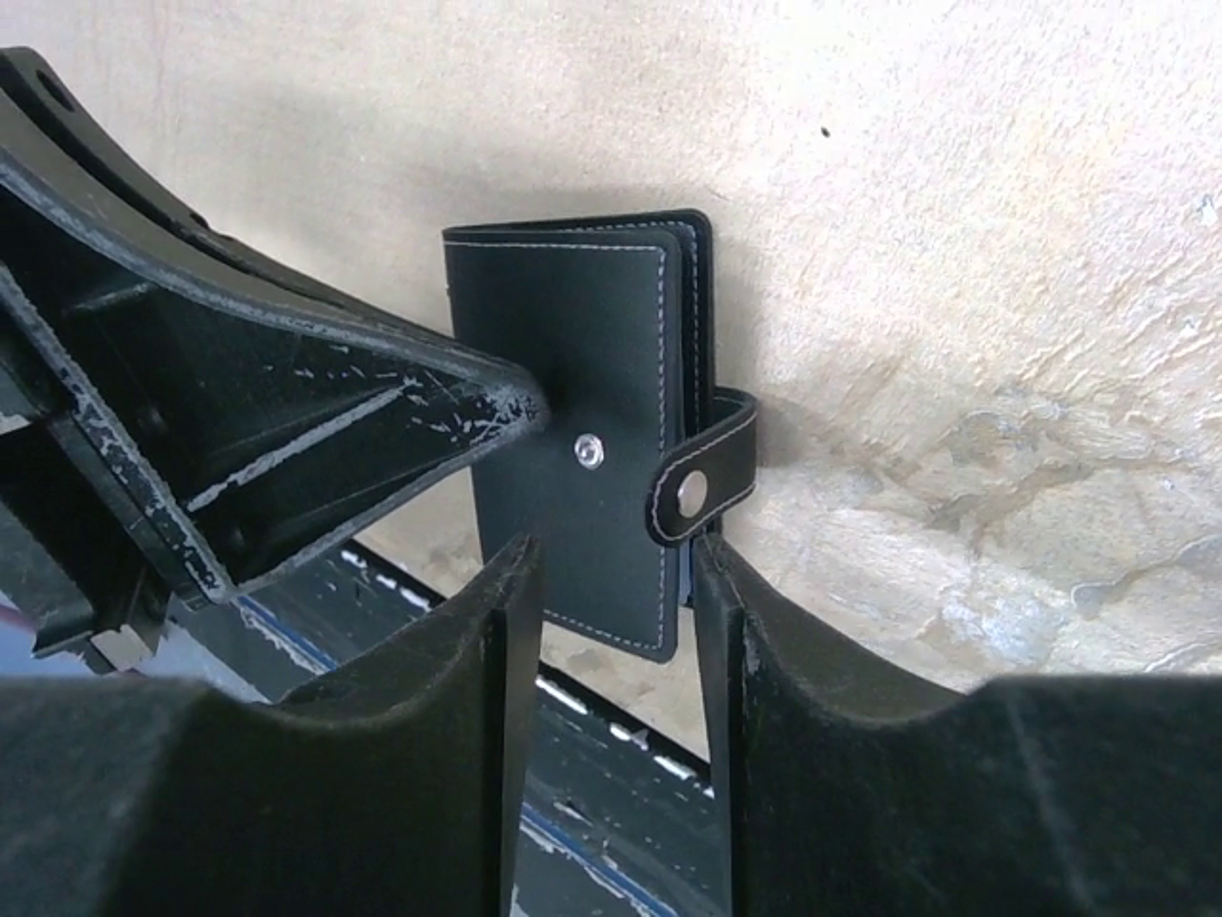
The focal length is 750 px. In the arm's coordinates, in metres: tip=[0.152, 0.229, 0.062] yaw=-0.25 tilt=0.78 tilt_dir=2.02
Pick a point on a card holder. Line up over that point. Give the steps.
Card holder: at (596, 304)
Spot straight below the gripper: (731, 475)
Offset right in the picture ≈ -0.024 m
Offset up in the picture ≈ 0.044 m
Picture right, in the arm's axes = (cos(yaw), sin(yaw)) = (cos(-0.25), sin(-0.25)) = (0.969, -0.247)
Picture up, in the arm's axes = (-sin(yaw), cos(yaw)) = (0.247, 0.969)
Move = offset right × picture right + offset up × picture up = -0.024 × (0.969, -0.247) + 0.044 × (0.247, 0.969) = (-0.012, 0.049) m
Goal = tip + move = (0.152, 0.229) + (-0.012, 0.049) = (0.140, 0.278) m
Distance to move = √((-0.012)² + 0.049²) = 0.050 m
Already lined up (within 0.02 m)? 0.050 ≥ 0.02, so no
